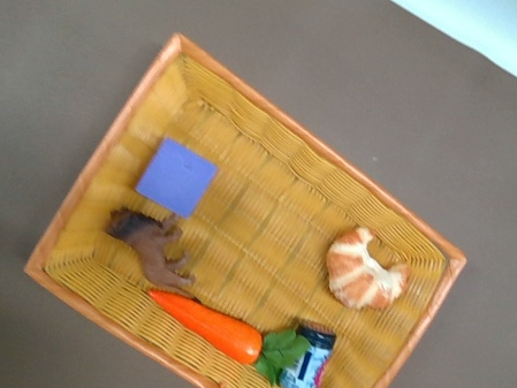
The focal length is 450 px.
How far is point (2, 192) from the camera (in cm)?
48.7
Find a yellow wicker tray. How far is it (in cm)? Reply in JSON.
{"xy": [283, 195], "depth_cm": 52.3}
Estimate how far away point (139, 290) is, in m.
0.508
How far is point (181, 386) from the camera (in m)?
0.533
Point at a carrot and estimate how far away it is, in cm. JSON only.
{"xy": [230, 335], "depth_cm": 50.2}
